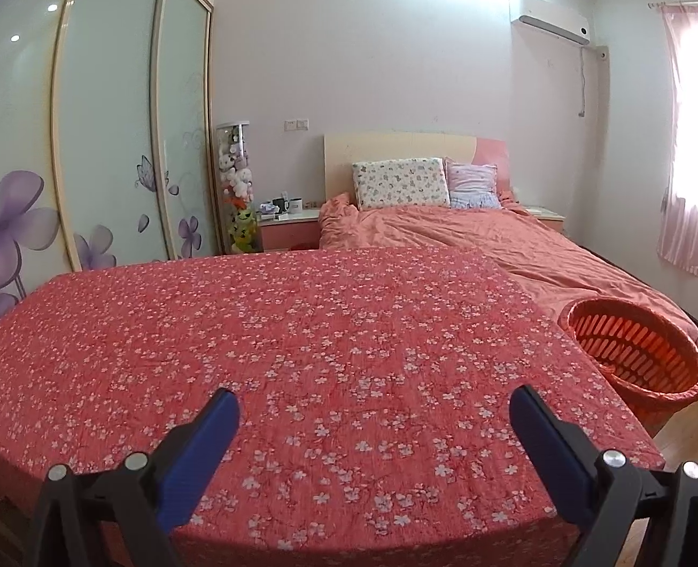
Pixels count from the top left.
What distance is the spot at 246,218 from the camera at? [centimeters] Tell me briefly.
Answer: The spot at 246,218 has a depth from the camera of 228.1 cm.
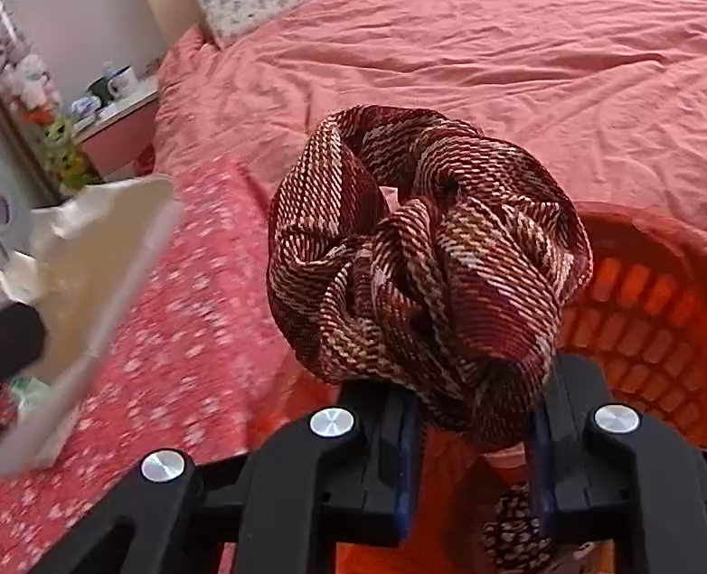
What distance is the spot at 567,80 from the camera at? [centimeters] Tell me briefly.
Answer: The spot at 567,80 has a depth from the camera of 90.5 cm.
